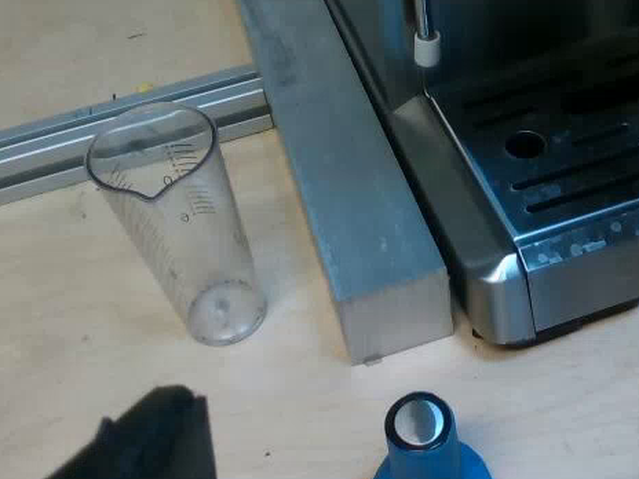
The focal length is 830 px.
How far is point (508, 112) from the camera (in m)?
0.416
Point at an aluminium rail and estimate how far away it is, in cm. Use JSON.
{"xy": [37, 153], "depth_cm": 47.9}
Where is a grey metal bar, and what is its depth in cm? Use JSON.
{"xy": [347, 194], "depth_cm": 39.7}
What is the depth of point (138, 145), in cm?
36.2
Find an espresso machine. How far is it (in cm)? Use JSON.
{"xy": [616, 222], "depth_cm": 36.4}
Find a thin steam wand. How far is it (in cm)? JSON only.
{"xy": [424, 2], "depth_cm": 38.6}
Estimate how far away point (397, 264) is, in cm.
36.5
